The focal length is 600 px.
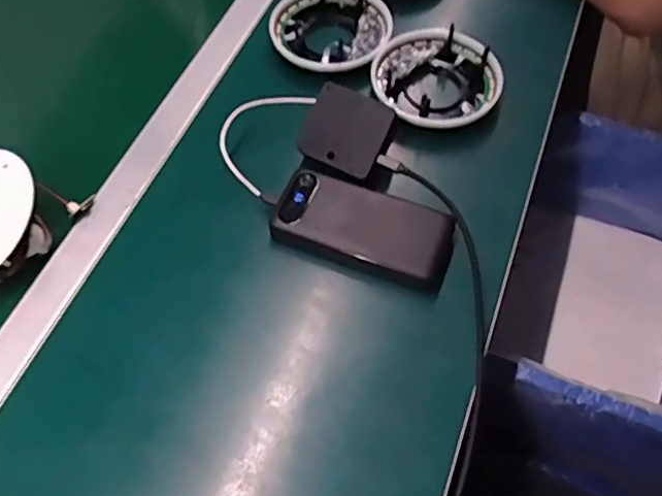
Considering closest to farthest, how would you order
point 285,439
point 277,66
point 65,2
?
point 285,439, point 277,66, point 65,2

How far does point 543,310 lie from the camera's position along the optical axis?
1.084 metres

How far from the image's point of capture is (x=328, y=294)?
51.7cm

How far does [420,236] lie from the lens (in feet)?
1.719

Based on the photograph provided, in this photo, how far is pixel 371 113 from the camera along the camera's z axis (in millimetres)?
541

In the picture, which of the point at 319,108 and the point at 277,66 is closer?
the point at 319,108

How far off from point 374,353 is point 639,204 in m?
0.590

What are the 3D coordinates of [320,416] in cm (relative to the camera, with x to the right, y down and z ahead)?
(-0.9, 13.2, 46.9)

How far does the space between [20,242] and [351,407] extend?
313mm

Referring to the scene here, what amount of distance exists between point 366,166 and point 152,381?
268mm

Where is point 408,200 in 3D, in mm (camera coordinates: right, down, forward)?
(72, -44, 558)

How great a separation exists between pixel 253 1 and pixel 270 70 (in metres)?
0.111

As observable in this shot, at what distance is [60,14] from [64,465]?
125.0 cm

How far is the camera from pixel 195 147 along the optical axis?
573 millimetres

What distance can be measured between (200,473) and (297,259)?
0.646 ft

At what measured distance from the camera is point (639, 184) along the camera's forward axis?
85.1 cm

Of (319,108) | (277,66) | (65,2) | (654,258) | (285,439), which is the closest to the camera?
(285,439)

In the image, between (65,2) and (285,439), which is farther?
(65,2)

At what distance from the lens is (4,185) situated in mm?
502

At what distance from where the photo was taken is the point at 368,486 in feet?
1.447

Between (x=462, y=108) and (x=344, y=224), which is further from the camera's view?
(x=462, y=108)

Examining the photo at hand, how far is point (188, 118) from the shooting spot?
0.626 m

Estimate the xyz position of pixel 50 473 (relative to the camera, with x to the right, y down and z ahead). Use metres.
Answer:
(-0.219, 0.176, 0.462)
